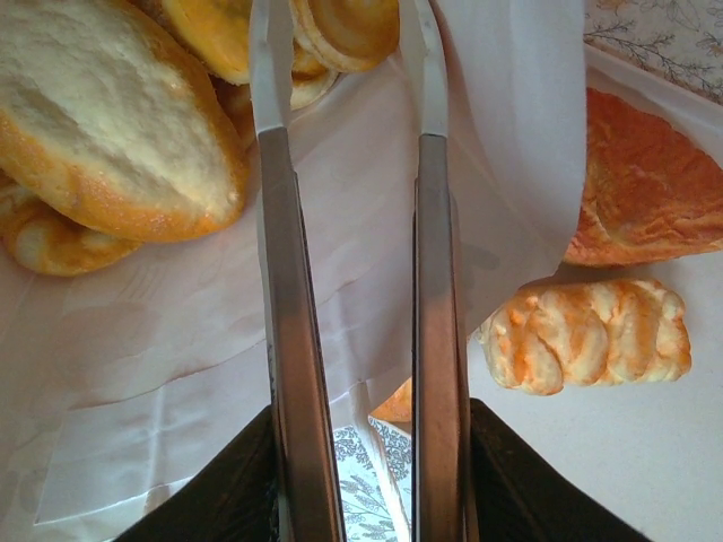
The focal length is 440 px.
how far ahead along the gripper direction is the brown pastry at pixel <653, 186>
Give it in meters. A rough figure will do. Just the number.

0.16

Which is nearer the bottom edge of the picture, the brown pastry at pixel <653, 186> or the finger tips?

the finger tips

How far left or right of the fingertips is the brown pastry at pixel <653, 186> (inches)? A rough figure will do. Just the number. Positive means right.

6

